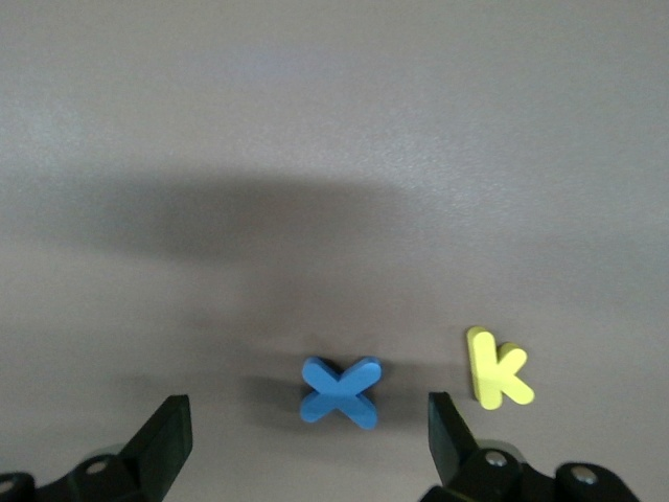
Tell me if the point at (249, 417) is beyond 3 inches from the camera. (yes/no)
yes

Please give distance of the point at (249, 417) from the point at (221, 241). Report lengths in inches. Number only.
2.9

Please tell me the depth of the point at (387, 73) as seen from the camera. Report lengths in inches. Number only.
6.0

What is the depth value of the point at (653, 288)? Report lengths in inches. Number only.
6.4

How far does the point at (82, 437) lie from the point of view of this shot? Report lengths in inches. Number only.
6.6

